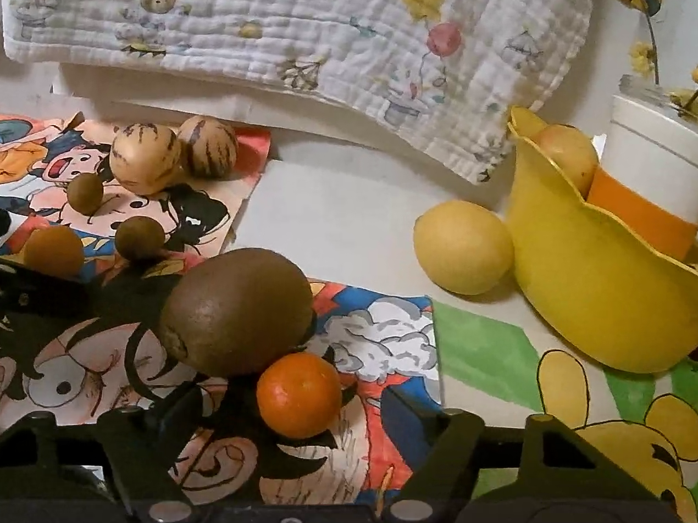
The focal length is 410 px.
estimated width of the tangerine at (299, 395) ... 3.3cm
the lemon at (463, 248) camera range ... 21.8cm
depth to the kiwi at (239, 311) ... 14.8cm
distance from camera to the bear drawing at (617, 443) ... 16.4cm
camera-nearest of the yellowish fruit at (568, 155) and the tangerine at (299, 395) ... the tangerine
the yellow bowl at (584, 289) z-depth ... 17.7cm
